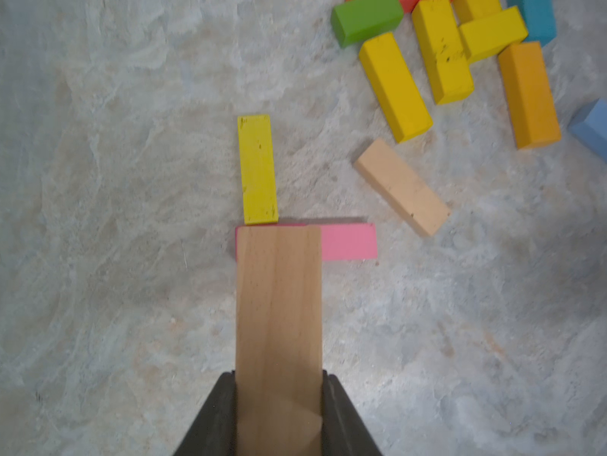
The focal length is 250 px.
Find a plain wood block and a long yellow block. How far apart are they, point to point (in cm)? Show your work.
Plain wood block: pixel (280, 252), depth ≈ 8.4 cm
Long yellow block: pixel (381, 57), depth ≈ 22.8 cm
Gap in the image plane ≈ 18.0 cm
Depth gap = 22.8 - 8.4 = 14.4 cm
Distance = √(gap in the image plane² + depth gap²) = √(18.0² + 14.4²) = 23.1 cm
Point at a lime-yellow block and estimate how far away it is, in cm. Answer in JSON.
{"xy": [439, 40], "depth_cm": 22.9}
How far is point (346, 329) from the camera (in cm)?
21.8
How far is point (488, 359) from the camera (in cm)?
22.3
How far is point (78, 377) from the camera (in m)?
0.20
